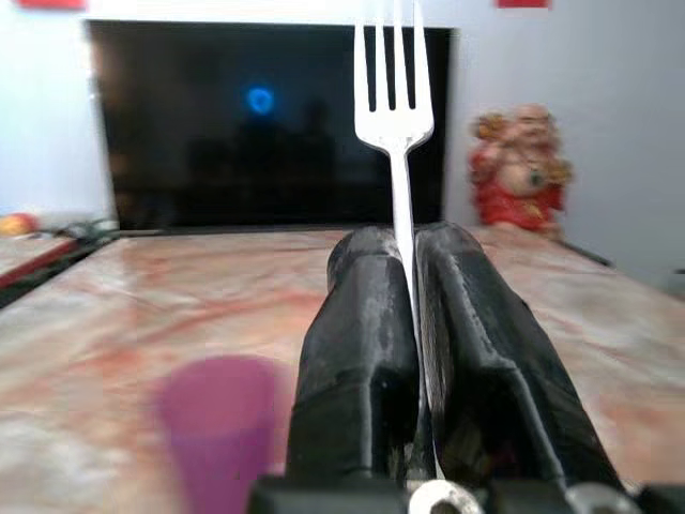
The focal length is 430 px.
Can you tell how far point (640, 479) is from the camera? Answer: 0.279 m
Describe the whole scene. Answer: A black two-fingered gripper holds a metal fork upright above a marbled surface in pinkish and cream tones. A blurry purple cup stands to the left of the gripper. In the background are a large dark screen, a red and gold figurine of a laughing, round-bellied figure, and a pale wall.
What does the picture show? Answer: It shows a black gripper holding a fork over a marbled surface, with a purple cup nearby and a dark screen and a figurine behind.
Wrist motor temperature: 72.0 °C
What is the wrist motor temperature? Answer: 72.0 °C
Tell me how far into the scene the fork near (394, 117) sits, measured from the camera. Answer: 0.122 m
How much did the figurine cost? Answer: The photo can't tell me what the figurine cost.
